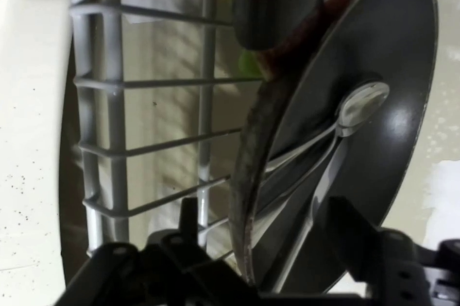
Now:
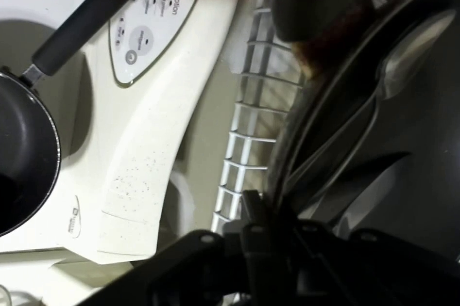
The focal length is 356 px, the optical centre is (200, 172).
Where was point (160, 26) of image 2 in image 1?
out of view
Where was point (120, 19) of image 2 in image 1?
out of view
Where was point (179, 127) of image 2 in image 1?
[48, 119]
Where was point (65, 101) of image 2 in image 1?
out of view
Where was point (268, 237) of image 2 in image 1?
on the gripper
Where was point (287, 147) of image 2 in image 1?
moved
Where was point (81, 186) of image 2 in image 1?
out of view
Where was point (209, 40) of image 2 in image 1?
out of view
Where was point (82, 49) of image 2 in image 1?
out of view
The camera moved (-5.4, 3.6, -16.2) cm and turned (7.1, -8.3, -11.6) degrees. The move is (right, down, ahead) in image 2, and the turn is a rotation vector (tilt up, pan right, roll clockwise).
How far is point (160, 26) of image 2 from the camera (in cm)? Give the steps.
Same point in image 1: out of view, so can't triangulate
Depth ≈ 45.0 cm
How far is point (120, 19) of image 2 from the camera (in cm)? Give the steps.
Same point in image 1: out of view, so can't triangulate
Depth ≈ 46.8 cm
